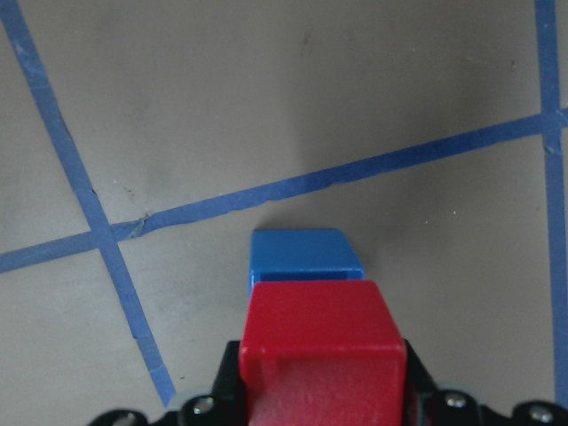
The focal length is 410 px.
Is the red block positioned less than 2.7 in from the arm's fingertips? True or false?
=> true
